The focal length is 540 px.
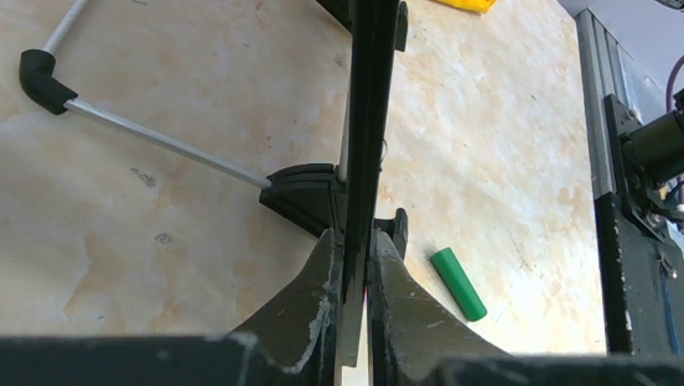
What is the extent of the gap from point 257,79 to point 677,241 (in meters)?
0.49

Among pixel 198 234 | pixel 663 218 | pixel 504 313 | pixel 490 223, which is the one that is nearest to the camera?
pixel 198 234

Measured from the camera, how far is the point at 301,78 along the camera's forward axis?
0.951 ft

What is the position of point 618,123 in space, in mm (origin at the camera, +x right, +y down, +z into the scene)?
(304, -77, 575)

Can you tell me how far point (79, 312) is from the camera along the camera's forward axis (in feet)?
0.56

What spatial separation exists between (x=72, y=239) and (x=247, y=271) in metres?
0.07

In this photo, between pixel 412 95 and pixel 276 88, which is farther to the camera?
pixel 412 95

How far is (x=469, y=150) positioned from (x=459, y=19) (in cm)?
15.6

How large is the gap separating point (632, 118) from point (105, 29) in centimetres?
59.2

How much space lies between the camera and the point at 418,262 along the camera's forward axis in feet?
0.91

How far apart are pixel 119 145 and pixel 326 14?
0.18 metres

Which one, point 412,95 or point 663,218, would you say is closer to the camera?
point 412,95

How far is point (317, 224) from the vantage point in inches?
9.28

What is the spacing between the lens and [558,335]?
1.104 ft

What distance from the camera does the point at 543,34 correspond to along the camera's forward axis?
59.5cm

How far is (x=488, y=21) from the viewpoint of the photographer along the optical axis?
50.9 cm

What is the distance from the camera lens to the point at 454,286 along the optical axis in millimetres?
285

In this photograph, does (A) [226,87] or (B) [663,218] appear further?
(B) [663,218]

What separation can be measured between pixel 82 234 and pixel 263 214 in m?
0.07

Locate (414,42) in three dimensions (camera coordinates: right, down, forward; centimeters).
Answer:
(5.1, -10.6, 37.2)

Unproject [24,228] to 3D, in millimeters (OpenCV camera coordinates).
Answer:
(-101, 11, 171)

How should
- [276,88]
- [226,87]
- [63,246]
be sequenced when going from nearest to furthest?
[63,246] → [226,87] → [276,88]

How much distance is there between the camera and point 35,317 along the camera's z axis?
0.16 metres
